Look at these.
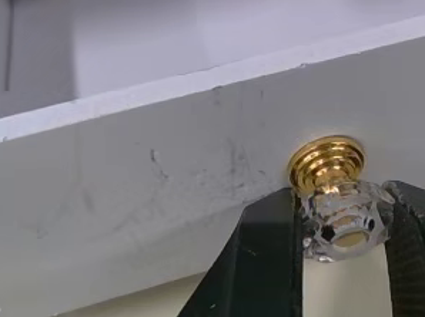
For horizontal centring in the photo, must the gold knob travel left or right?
left
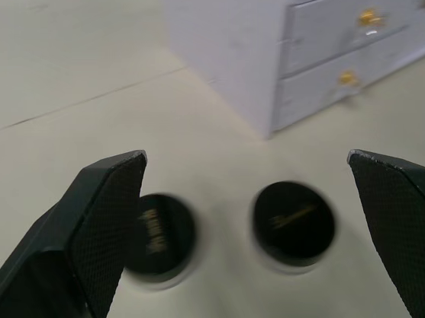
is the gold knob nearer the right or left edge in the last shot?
right
